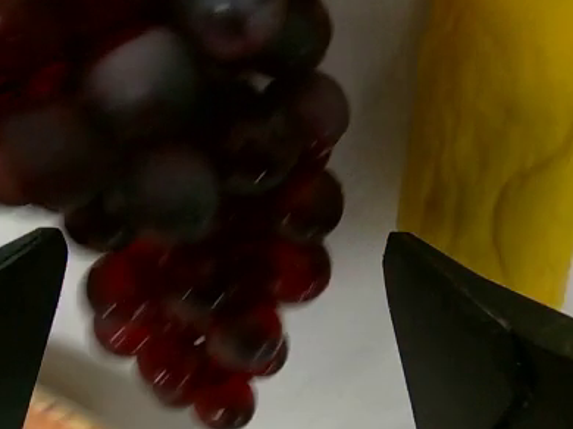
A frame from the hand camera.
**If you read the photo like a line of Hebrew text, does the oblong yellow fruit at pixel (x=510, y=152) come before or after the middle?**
Before

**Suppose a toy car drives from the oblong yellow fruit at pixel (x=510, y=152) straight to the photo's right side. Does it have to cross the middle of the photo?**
No

